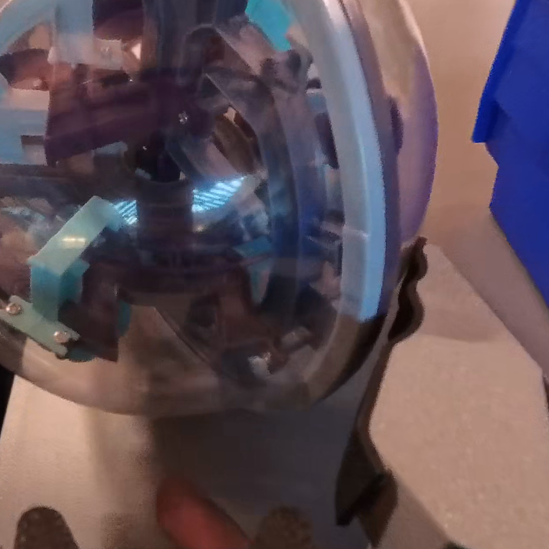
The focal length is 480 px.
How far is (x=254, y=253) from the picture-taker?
0.337 feet

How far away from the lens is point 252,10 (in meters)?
0.094

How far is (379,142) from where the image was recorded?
9.0 centimetres

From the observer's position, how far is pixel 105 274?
4.02 inches

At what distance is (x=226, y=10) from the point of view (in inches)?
3.74

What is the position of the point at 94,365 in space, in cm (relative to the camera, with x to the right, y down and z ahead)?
(-4.5, 2.2, 11.1)

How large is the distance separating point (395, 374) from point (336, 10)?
2.48 inches

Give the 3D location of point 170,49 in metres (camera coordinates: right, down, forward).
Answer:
(-0.022, -0.047, 0.096)

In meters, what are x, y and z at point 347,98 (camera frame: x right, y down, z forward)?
(0.011, -0.031, 0.087)

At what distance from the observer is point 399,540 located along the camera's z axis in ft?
0.232

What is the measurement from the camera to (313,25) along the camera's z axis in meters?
0.087

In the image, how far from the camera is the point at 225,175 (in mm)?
99

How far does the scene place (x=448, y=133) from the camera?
0.301 m
